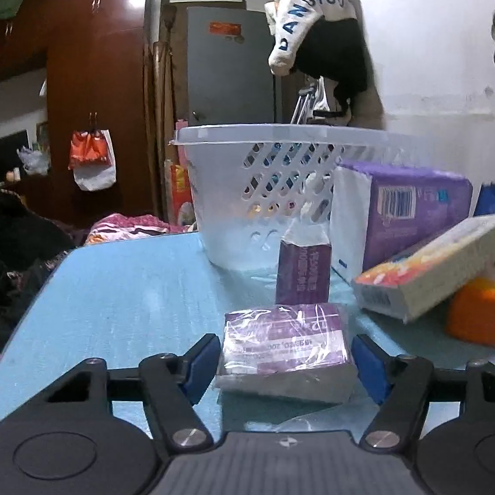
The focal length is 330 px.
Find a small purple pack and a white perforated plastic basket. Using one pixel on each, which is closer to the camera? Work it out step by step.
Small purple pack: at (306, 249), depth ≈ 18.7 cm
White perforated plastic basket: at (254, 177), depth ≈ 25.5 cm
Compare the depths: 18.7 < 25.5
Closer to the camera: small purple pack
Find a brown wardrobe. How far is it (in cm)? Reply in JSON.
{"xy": [86, 29], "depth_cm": 154.3}
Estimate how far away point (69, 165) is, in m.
1.884
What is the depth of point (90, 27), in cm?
155.0
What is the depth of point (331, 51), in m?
1.171
